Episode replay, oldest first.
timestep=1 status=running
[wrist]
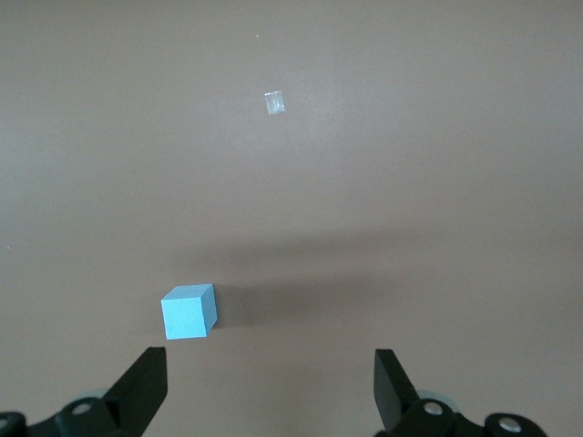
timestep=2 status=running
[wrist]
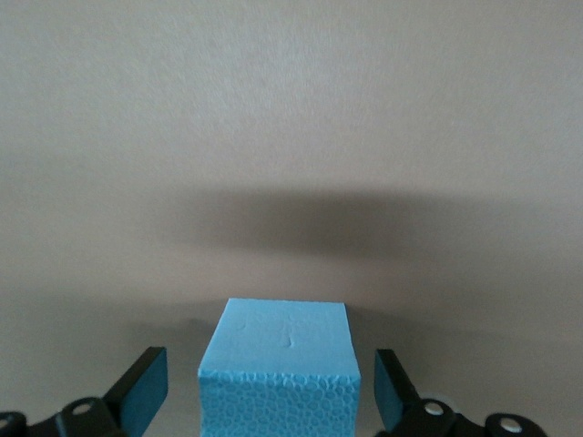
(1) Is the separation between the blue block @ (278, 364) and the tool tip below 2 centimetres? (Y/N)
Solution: N
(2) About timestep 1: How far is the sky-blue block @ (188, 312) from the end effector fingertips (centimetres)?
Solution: 36.2
